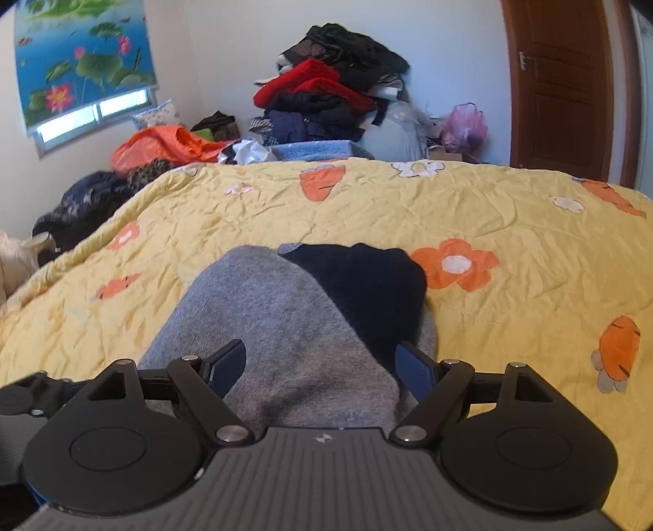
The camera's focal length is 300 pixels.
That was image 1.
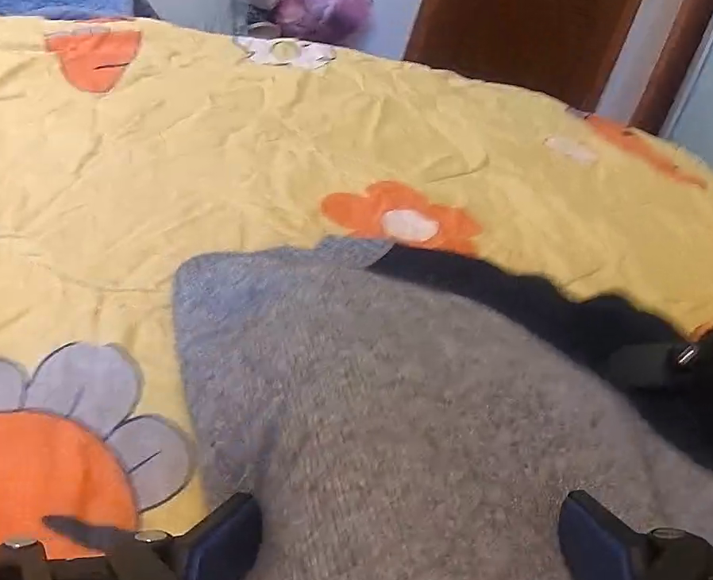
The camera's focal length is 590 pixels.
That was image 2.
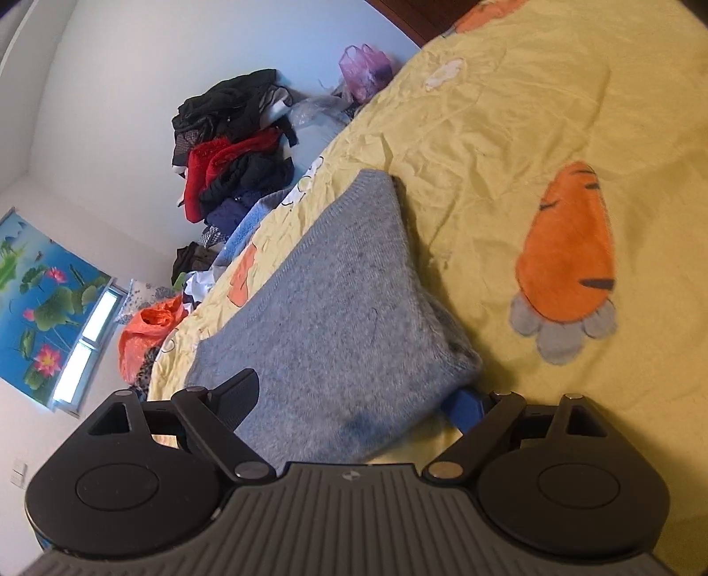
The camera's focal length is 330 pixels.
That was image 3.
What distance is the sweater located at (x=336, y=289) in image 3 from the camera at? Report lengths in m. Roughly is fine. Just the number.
0.2
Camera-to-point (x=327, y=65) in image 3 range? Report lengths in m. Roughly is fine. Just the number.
1.7
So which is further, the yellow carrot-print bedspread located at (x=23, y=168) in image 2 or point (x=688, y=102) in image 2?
point (x=688, y=102) in image 2
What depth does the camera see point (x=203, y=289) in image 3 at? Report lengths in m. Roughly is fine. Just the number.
0.9
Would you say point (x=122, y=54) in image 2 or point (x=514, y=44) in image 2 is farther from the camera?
point (x=514, y=44) in image 2
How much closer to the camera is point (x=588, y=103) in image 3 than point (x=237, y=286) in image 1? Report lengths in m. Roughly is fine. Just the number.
0.1
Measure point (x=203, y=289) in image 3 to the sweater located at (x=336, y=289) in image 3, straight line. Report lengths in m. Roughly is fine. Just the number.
0.8
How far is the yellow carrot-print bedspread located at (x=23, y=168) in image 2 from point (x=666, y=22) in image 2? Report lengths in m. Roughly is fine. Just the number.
2.6
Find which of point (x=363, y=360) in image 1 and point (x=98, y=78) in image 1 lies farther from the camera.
point (x=98, y=78) in image 1
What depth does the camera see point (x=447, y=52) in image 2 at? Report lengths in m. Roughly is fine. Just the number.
2.3
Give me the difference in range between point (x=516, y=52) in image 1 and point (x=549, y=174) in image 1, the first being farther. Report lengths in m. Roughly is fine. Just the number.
0.9
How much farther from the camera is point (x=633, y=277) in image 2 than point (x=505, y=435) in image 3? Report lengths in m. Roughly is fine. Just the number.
0.3
